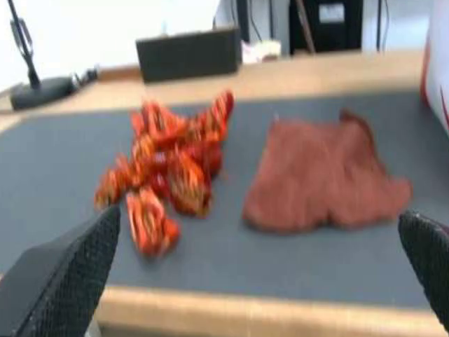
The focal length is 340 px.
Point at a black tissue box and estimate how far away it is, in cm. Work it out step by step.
Position in the image: (213, 52)
Endpoints: (139, 62), (241, 48)
Span in the image = √((241 - 139)² + (62 - 48)²) = 103 px
True span ≈ 24.1 cm
Distance from the camera = focal length × true span / span in the image = 340 × 24.1 / 103 = 79.6 cm
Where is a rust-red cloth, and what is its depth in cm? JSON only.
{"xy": [320, 175], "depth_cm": 33.9}
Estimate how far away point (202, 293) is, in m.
0.277
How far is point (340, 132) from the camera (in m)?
0.428
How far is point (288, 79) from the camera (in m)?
0.686
